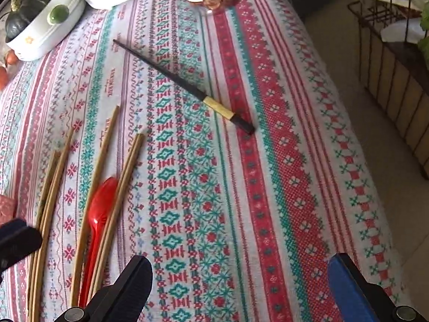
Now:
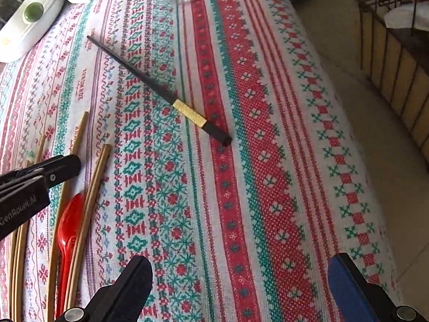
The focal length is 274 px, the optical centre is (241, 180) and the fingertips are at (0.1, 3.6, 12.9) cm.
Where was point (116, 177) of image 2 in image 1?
[150, 162]
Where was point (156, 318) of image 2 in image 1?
[186, 282]
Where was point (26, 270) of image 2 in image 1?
[50, 252]
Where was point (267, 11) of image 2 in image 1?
[281, 26]
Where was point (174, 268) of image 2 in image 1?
[205, 236]
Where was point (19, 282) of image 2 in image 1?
[41, 263]
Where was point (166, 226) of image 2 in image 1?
[197, 201]
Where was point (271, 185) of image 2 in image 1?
[290, 163]
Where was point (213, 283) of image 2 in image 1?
[241, 246]
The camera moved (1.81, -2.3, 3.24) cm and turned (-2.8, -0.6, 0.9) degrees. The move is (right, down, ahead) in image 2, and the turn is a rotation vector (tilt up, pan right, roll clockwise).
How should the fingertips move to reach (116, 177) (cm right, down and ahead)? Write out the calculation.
Match in image 1: (150, 162)
Lens distortion: too large to triangulate
Depth ≈ 18.9 cm
Right of the camera ≈ -9.2 cm
Down from the camera ≈ -0.2 cm
From the fingertips = (right, down, depth) - fingertips = (-9.2, -0.2, 18.9) - (0.1, 3.6, 12.9) = (-9.3, -3.8, 6.0) cm
Between the fingers? no
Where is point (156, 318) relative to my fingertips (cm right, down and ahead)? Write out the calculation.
Match in image 1: (186, 282)
Lens distortion: too large to triangulate
Depth ≈ 15.0 cm
Right of the camera ≈ -5.3 cm
Down from the camera ≈ 8.6 cm
From the fingertips = (right, down, depth) - fingertips = (-5.3, 8.6, 15.0) - (0.1, 3.6, 12.9) = (-5.4, 5.0, 2.1) cm
Between the fingers? no
